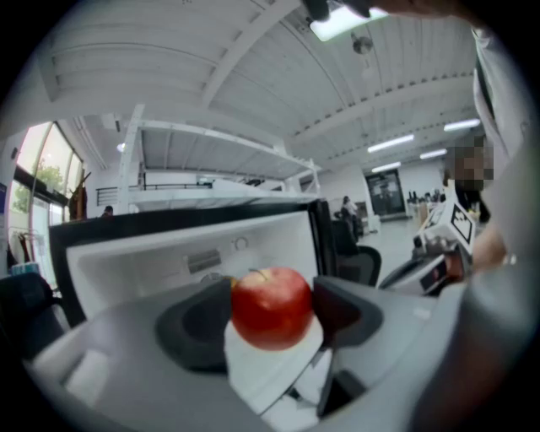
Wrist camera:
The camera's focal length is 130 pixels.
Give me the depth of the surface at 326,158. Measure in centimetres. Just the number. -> 364.6
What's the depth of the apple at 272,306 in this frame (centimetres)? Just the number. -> 7.2
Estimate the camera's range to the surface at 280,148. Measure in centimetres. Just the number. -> 220.3
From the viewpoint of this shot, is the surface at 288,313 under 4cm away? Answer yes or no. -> No
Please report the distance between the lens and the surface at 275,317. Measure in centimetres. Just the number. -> 6.9
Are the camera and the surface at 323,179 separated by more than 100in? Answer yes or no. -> Yes
